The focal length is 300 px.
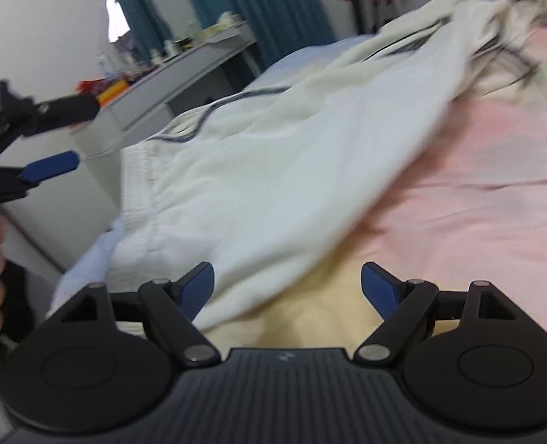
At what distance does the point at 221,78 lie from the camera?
2.017 m

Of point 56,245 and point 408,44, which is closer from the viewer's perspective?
point 408,44

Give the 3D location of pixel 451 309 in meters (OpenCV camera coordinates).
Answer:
(0.054, 0.028, 0.077)

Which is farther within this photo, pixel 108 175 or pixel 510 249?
pixel 108 175

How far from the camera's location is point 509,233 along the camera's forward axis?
0.174 metres

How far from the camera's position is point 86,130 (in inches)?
45.22

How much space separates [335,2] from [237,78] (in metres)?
0.901

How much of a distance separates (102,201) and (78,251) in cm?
31.7

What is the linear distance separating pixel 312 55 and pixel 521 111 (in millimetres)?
513

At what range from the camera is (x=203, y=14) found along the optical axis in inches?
66.22

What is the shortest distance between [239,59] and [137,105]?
0.962 metres

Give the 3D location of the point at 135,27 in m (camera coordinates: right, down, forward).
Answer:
(-0.883, -1.186, 1.418)

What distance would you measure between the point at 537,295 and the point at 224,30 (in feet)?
6.261

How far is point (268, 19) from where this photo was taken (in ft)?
5.232

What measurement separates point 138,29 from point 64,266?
57.98 inches

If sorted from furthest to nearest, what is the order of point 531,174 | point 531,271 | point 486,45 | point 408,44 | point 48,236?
point 48,236, point 408,44, point 486,45, point 531,174, point 531,271

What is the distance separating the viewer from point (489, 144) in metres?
0.247

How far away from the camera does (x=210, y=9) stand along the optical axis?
5.388ft

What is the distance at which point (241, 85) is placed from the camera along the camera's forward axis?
201.2 cm

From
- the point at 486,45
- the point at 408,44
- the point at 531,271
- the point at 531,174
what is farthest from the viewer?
the point at 408,44

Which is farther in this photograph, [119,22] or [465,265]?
[119,22]

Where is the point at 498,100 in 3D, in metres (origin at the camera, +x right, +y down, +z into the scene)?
(0.298, -0.156, 0.288)

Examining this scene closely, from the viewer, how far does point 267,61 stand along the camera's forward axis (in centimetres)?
177.8
